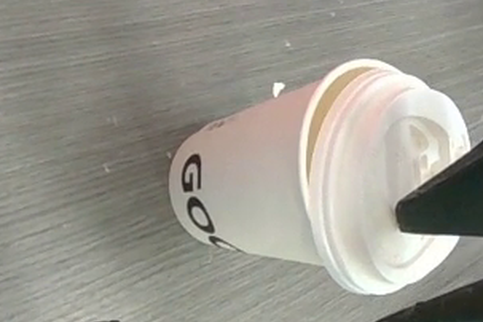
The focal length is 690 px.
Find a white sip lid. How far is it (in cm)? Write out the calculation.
Position in the image: (396, 129)
Opposite edges: (373, 293), (400, 71)
Apparent span = √((400 − 373)² + (293 − 71)²) = 224 px
Actual span ≈ 8.6 cm
Distance from the camera = focal length × actual span / apparent span = 690 × 8.6 / 224 = 26.5 cm
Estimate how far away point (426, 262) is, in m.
0.28
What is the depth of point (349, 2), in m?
0.42
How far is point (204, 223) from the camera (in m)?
0.32
